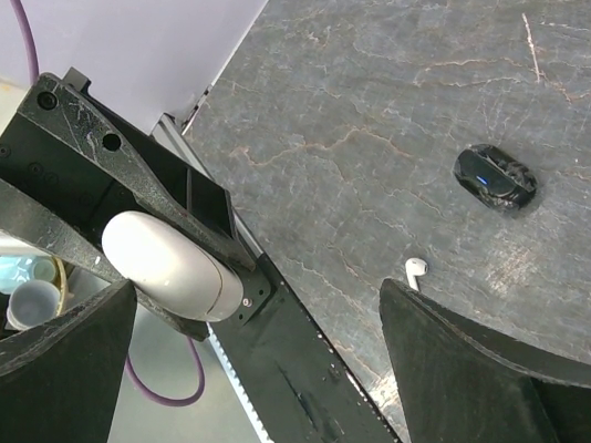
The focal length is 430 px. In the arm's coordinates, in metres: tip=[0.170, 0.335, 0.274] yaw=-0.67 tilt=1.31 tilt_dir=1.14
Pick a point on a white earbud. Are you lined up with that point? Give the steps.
White earbud: pixel (416, 267)
Going straight down, the gripper lands at: (481, 341)
Gap right in the image: about -0.040 m
Gap up in the image: about 0.064 m
Image right, in the arm's axes = (cos(yaw), sin(yaw)) = (cos(-0.67), sin(-0.67)) = (0.784, -0.621)
Image up, in the arm's axes = (-sin(yaw), cos(yaw)) = (0.621, 0.784)
Move = gap right * image right + gap up * image up = -0.040 * (0.784, -0.621) + 0.064 * (0.621, 0.784) = (0.008, 0.075) m
Goal = tip + move = (0.170, 0.335) + (0.008, 0.075) = (0.178, 0.410) m
Length of the move = sqrt(0.008^2 + 0.075^2) = 0.075 m
Lined up (within 0.02 m)? 0.075 >= 0.02, so no
